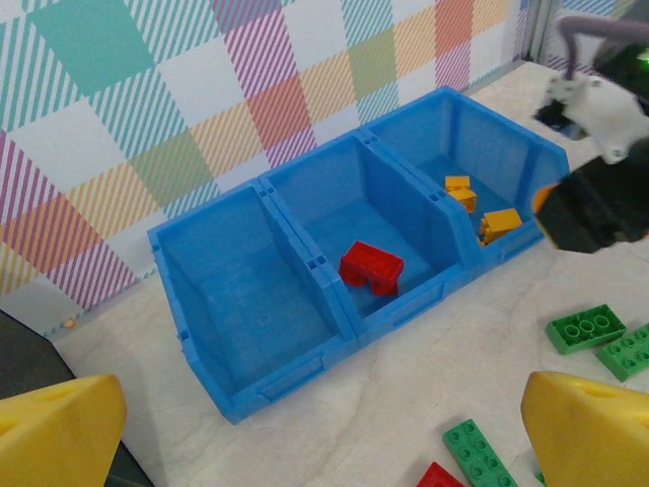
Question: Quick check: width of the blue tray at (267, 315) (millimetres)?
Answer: 247 mm.

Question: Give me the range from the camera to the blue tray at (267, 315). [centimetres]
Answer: 50.8 cm.

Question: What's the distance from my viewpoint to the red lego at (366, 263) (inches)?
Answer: 18.4 in.

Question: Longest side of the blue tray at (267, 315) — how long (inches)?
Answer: 17.9 in.

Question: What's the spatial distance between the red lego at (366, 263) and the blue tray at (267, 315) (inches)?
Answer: 5.7 in.

